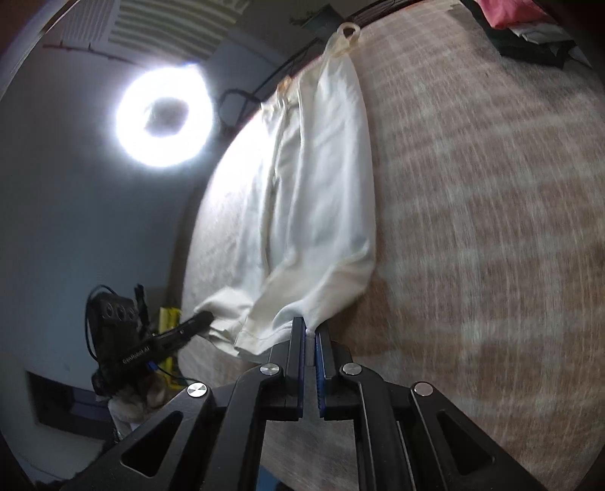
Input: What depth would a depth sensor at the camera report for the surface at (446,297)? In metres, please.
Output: 0.104
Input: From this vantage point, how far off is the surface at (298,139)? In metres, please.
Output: 0.262
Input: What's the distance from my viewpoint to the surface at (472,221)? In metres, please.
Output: 0.099
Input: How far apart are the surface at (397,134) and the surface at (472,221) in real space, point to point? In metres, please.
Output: 0.092
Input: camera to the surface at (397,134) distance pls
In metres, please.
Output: 0.148
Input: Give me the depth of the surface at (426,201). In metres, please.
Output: 0.124
